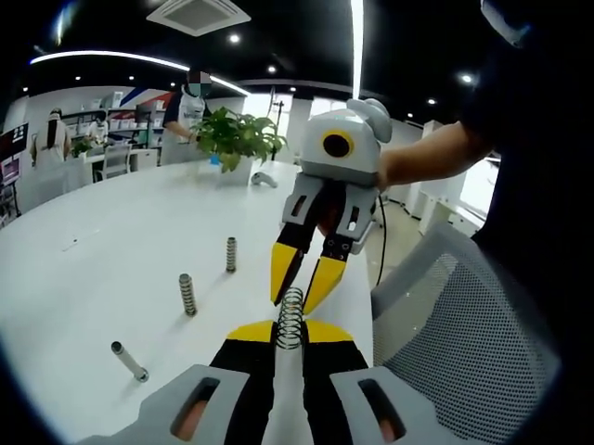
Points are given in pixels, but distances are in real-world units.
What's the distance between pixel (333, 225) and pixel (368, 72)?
175 inches
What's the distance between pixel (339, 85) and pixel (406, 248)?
164 inches
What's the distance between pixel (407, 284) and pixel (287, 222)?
9 inches
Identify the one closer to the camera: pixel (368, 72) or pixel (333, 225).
pixel (333, 225)
